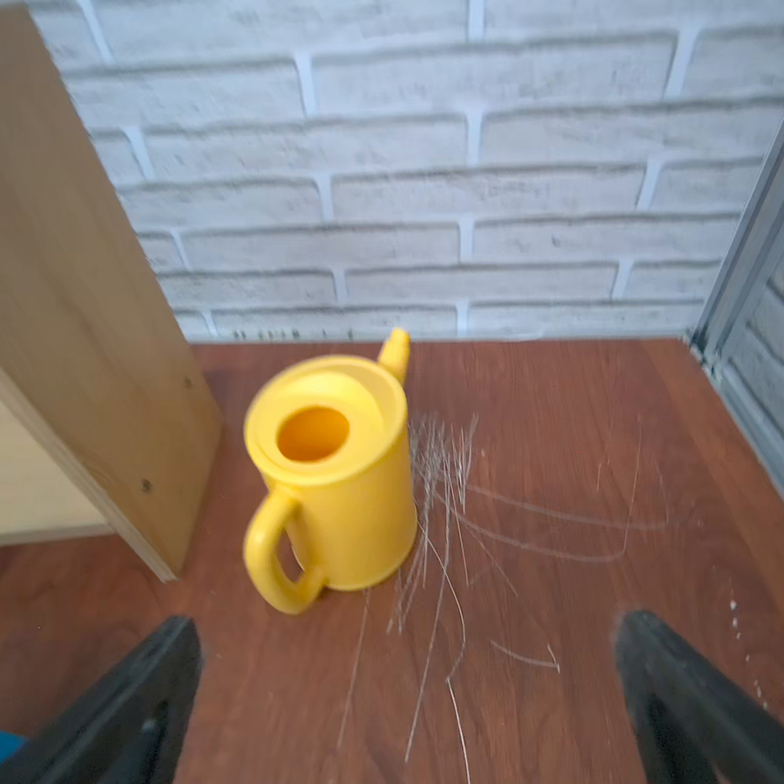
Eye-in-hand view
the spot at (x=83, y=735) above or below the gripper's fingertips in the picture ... below
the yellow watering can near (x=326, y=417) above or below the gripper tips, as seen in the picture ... above
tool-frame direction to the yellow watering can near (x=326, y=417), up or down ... down
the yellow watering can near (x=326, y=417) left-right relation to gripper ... left
